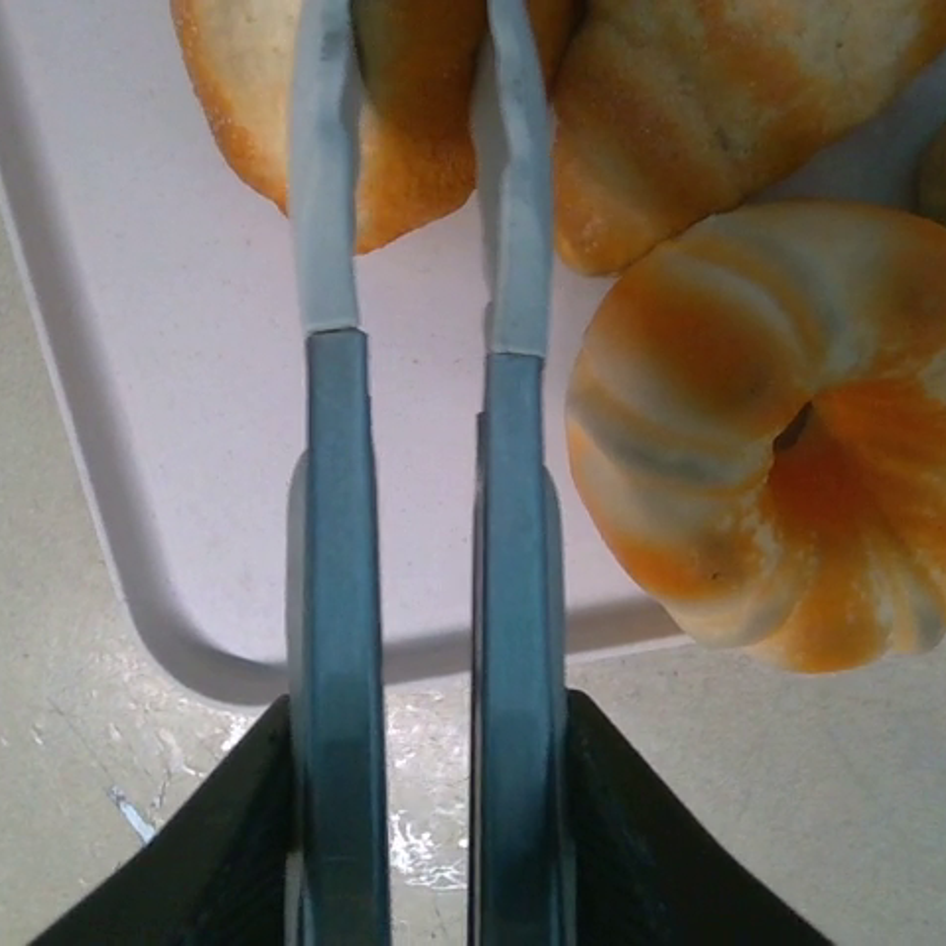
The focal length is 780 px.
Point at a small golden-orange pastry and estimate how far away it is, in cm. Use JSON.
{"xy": [810, 383], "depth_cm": 12.4}
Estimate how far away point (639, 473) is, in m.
0.14
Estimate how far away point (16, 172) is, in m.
0.20
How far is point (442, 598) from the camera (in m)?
0.20
